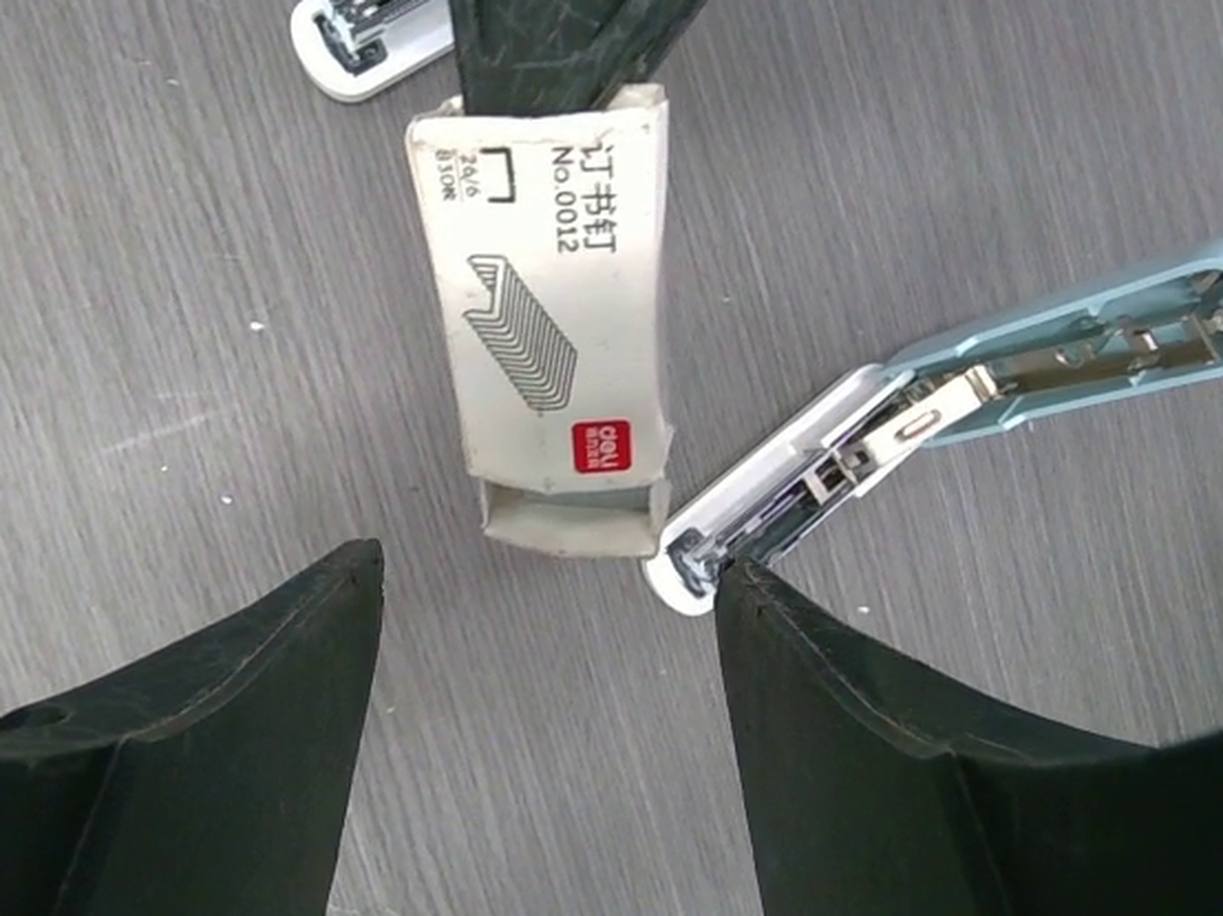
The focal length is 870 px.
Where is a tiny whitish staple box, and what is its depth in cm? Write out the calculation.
Location: (546, 206)
Edges: (445, 323), (661, 320)
Size in pixels = √((661 − 445)² + (323 − 320)²) = 216 px
Physical size ≈ 2.9 cm
Depth = focal length × physical size / size in pixels = 870 × 2.9 / 216 = 11.7 cm
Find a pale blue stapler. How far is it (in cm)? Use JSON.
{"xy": [1179, 321], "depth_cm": 19.4}
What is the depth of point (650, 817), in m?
0.272
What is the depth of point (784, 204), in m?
0.280
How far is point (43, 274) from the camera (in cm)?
22.9
